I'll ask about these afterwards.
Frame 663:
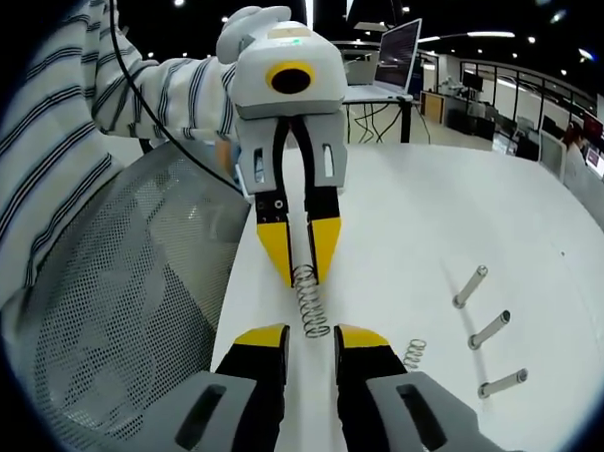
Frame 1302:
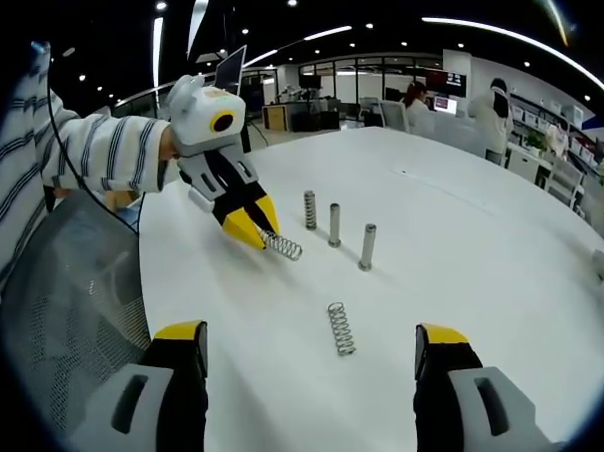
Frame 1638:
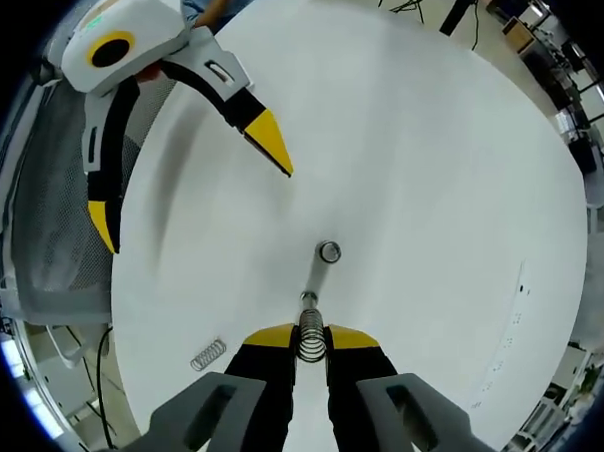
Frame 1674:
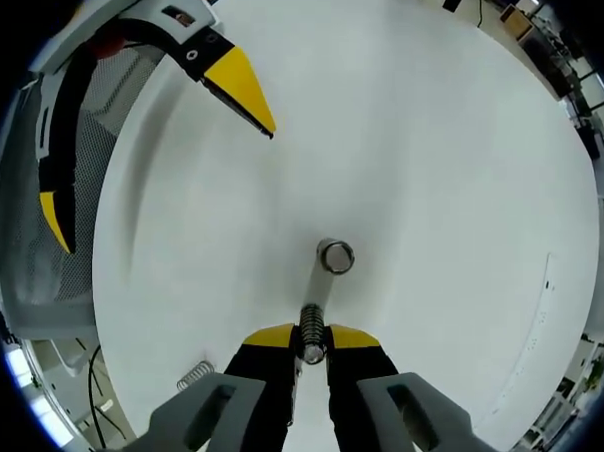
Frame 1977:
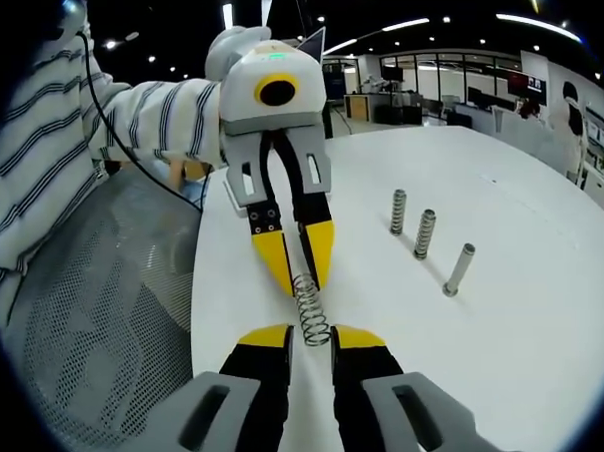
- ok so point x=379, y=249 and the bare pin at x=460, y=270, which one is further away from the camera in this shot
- Point x=379, y=249.
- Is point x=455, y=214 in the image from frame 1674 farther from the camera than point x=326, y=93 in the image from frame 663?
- Yep.
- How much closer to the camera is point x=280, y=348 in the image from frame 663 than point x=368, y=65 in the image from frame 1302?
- 160.6in.
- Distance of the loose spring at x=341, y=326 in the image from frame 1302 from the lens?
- 7.1in.
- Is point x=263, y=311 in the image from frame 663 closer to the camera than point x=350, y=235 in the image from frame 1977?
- Yep.
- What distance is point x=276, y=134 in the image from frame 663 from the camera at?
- 5.9in.
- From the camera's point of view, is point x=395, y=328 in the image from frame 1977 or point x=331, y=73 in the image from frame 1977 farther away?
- Point x=331, y=73 in the image from frame 1977.
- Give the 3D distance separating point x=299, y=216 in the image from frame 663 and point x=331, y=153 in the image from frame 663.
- 7.0in.
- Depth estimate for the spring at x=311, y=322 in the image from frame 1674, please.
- 4.7in.
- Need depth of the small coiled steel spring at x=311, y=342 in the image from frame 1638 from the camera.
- 4.2in.
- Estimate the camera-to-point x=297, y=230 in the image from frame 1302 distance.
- 12.3in.
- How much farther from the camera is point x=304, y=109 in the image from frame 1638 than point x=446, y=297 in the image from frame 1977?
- 1.8in.
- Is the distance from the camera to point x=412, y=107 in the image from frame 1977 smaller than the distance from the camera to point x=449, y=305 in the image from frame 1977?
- Nope.
